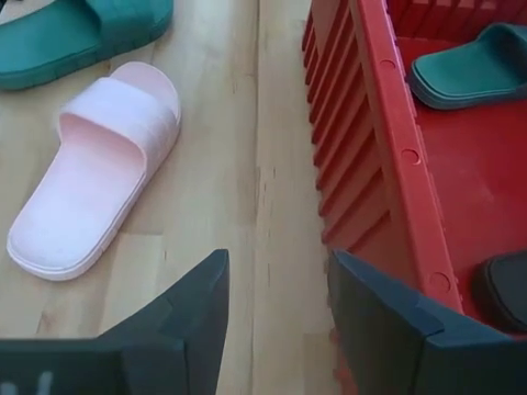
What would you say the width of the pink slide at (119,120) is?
Around 3.5in

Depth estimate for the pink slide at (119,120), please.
Around 13.0in

